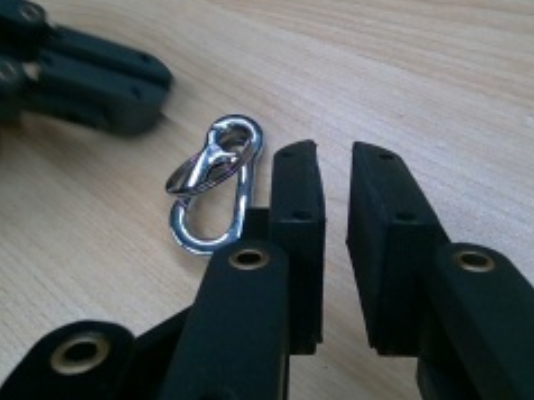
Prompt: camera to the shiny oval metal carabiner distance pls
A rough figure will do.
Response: Around 0.15 meters

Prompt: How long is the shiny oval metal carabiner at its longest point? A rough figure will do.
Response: Around 0.05 meters

